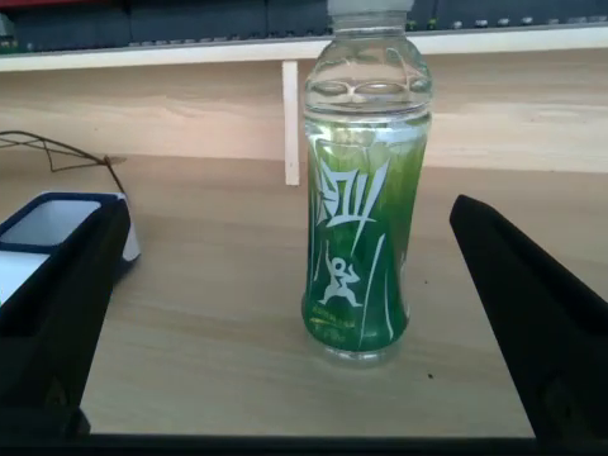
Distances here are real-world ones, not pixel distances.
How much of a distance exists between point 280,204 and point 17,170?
500 millimetres

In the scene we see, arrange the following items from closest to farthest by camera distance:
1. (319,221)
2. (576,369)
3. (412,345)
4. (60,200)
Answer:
(576,369) < (319,221) < (412,345) < (60,200)

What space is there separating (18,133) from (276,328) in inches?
28.05

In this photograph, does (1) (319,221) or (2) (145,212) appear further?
(2) (145,212)

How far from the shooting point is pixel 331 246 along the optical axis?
234mm

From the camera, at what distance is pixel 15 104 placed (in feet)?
2.430

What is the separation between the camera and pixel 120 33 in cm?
201.8

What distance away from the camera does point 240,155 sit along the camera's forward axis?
0.675 m

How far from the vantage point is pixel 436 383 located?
266 millimetres

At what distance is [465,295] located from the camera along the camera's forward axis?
34.0 centimetres

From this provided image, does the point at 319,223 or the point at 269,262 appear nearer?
the point at 319,223

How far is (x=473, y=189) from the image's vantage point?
1.704 ft

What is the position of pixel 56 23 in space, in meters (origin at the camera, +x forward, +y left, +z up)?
(2.014, 1.278, 1.060)

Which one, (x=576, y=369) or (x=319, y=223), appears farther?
(x=319, y=223)

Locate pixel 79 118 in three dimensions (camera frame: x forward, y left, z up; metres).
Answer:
(0.723, 0.412, 0.202)

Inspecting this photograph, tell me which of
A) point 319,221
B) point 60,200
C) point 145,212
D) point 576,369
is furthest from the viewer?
point 145,212

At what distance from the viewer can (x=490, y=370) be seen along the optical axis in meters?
0.275

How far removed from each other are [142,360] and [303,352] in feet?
0.372

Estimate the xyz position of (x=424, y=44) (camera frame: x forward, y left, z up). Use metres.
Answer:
(0.460, -0.129, 0.198)

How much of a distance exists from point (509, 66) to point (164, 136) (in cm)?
51.9

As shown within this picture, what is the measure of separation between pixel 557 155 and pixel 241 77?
438 millimetres

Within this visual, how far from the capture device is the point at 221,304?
0.336 m

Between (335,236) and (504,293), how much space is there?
130 millimetres
